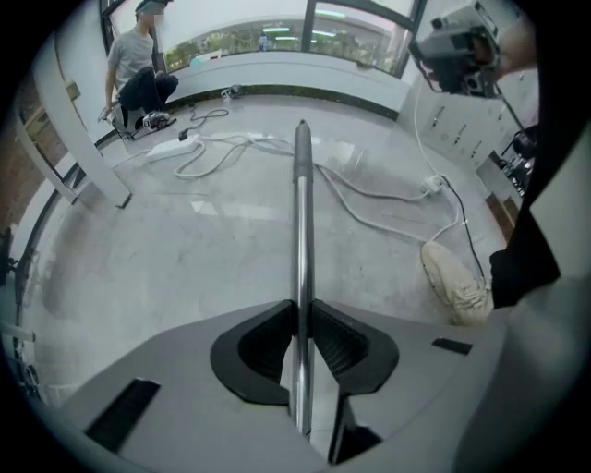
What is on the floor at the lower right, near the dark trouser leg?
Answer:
It is a cream-coloured shoe.
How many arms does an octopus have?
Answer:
Eight arms.
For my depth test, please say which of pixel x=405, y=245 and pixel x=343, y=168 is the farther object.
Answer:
Pixel x=343, y=168.
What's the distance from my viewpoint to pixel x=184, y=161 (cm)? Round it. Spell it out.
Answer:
Thirty-four centimetres.
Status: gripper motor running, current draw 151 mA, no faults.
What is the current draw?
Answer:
The current draw is 151 mA.
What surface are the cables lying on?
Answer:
A shiny pale grey floor.
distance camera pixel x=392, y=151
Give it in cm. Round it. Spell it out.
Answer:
Fifty-one centimetres.
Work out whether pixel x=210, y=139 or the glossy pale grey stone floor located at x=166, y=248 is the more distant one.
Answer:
Pixel x=210, y=139.
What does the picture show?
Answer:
A fisheye view of a gripper holding a metal rod above a shiny floor with cables on it, while a person crouches near the windows.
